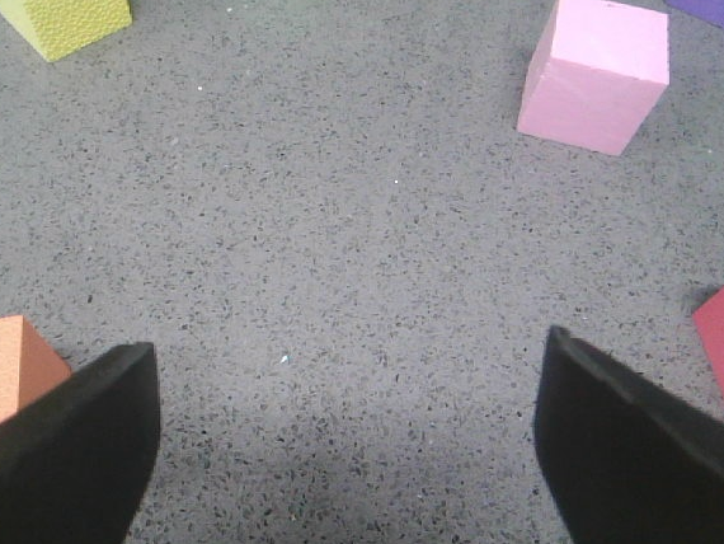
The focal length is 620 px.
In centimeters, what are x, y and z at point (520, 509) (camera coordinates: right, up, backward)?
(6.7, -10.0, -27.3)

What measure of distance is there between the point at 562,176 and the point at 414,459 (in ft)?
0.61

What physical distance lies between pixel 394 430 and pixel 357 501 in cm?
3.4

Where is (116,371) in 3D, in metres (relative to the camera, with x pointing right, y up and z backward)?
(-0.037, -0.015, -0.095)

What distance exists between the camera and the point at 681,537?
0.249ft

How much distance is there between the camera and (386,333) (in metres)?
0.31

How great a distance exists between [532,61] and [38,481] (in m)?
0.38

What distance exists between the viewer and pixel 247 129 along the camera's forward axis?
1.189 ft

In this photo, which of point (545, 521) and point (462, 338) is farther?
point (462, 338)

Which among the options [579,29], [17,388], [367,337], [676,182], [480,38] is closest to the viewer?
[17,388]

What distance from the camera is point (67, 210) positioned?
0.33m

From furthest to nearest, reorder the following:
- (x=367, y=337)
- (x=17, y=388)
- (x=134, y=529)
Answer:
(x=367, y=337) → (x=134, y=529) → (x=17, y=388)

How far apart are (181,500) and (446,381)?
0.13 metres

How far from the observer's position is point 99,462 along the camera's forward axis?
8.8 centimetres

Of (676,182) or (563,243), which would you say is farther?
(676,182)

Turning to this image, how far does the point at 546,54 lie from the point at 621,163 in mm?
83

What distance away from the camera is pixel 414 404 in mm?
291

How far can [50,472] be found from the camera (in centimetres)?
7.6

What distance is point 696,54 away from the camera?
1.403 ft

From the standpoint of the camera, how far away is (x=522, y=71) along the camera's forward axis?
15.97 inches

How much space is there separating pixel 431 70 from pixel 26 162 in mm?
248

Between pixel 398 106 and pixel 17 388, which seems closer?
pixel 17 388

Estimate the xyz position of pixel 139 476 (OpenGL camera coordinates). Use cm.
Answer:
(-3.5, -3.2, -10.0)
